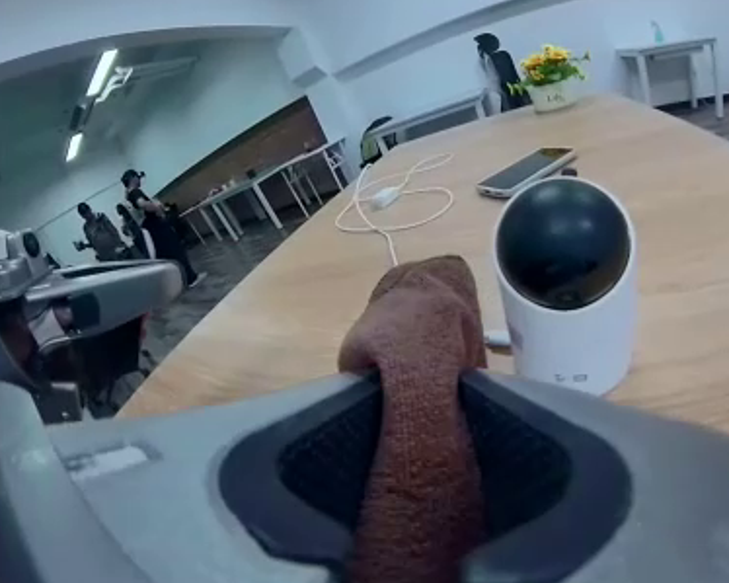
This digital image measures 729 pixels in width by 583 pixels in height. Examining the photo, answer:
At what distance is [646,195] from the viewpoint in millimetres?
203

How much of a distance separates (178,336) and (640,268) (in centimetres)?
309.5

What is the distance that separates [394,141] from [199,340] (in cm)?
307.7

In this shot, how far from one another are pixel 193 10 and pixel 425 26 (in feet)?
6.791

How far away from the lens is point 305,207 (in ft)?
12.733

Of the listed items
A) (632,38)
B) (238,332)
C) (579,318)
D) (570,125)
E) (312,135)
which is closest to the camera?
(579,318)

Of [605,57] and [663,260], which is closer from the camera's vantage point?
[663,260]

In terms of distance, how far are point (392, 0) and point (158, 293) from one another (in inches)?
130.57

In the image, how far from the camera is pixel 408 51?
236.3 centimetres

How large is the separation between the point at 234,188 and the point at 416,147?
361.7cm

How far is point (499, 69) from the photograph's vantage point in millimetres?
1655

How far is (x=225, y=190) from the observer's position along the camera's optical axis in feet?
13.701

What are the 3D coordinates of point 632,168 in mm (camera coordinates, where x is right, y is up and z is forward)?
(324, 136, 242)

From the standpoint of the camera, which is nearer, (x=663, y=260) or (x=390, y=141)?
(x=663, y=260)

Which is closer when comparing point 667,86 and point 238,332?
point 238,332

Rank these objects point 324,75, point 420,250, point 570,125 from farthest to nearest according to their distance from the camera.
point 324,75 → point 570,125 → point 420,250

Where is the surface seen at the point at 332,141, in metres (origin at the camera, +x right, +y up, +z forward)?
(-0.425, 1.686, 3.114)

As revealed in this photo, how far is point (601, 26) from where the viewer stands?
1379 millimetres

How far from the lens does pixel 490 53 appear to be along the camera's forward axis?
1643 mm

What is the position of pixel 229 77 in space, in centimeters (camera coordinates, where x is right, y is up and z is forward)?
(-198.4, 272.4, 324.9)

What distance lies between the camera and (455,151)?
64.2cm

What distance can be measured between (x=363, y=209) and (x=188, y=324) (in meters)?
2.744

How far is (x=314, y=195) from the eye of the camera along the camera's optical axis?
396.8 centimetres
